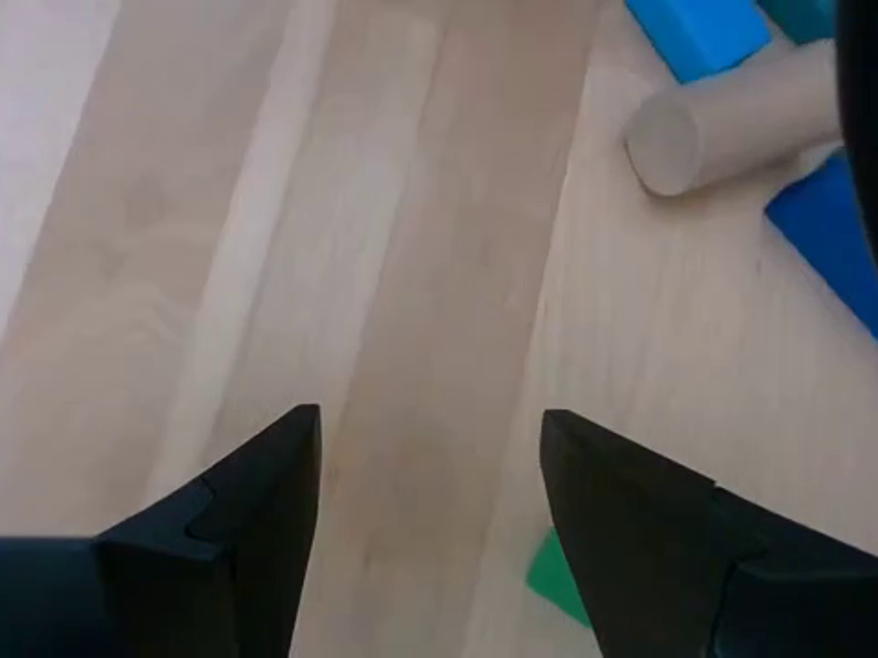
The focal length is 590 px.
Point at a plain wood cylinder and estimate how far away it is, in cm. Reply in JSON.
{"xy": [727, 125], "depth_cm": 16.2}
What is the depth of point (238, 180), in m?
0.17
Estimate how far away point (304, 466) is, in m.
0.09
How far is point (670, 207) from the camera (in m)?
0.18
